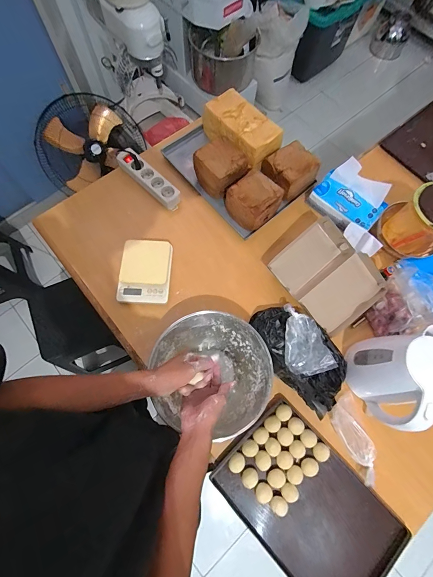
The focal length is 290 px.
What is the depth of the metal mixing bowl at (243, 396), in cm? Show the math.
Edges: (215, 310), (216, 442)
Actual size ≈ 30.3 cm
Apparent size = sqrt((216 - 215)^2 + (442 - 310)^2) = 132 px
Depth = focal length * actual size / apparent size = 290 * 30.3 / 132 = 66.6 cm
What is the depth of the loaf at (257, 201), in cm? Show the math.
Edges: (272, 180), (233, 219)
Actual size ≈ 15.3 cm
Apparent size = sqrt((272 - 233)^2 + (219 - 180)^2) = 55 px
Depth = focal length * actual size / apparent size = 290 * 15.3 / 55 = 80.7 cm
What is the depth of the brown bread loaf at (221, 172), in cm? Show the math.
Edges: (237, 148), (200, 186)
Actual size ≈ 15.4 cm
Apparent size = sqrt((237 - 200)^2 + (186 - 148)^2) = 53 px
Depth = focal length * actual size / apparent size = 290 * 15.4 / 53 = 84.3 cm
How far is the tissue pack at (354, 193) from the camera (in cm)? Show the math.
Edges: (324, 177), (379, 218)
Actual size ≈ 19.1 cm
Apparent size = sqrt((379 - 324)^2 + (218 - 177)^2) = 69 px
Depth = focal length * actual size / apparent size = 290 * 19.1 / 69 = 80.3 cm
